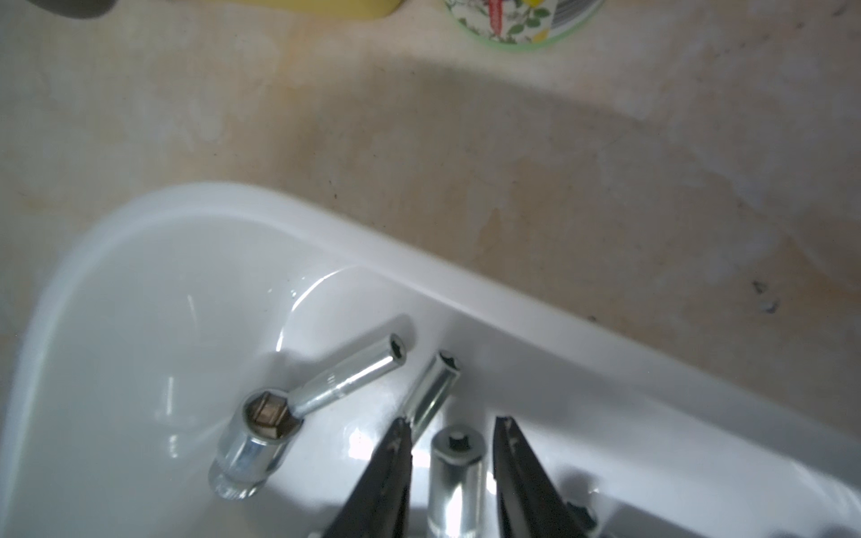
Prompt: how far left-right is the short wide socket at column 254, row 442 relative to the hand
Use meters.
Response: left by 0.065 m

